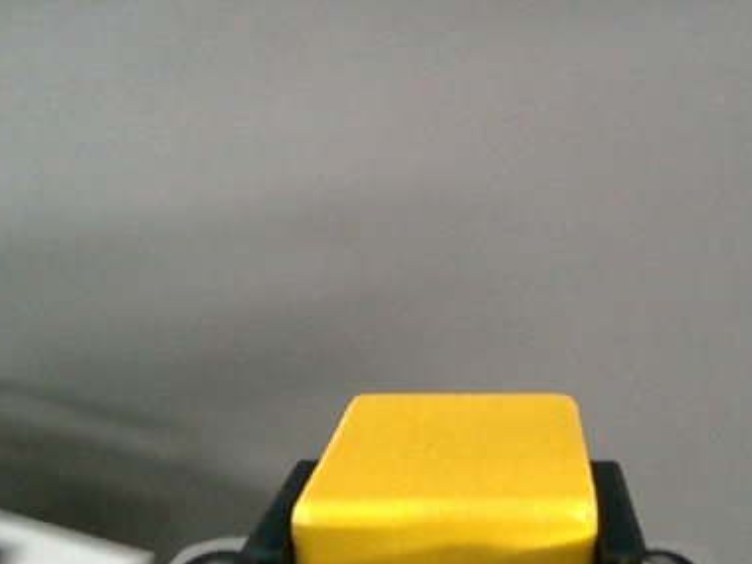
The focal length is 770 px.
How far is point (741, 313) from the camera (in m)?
0.496
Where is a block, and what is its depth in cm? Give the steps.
Position in the image: (444, 515)
Opposite edges: (295, 553), (592, 553)
Size in the image = 592 − 295 = 297 px
Physical size ≈ 4.7 cm
Depth = focal length × physical size / size in the image = 770 × 4.7 / 297 = 12.2 cm
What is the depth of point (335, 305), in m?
0.527
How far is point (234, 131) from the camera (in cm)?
49.7
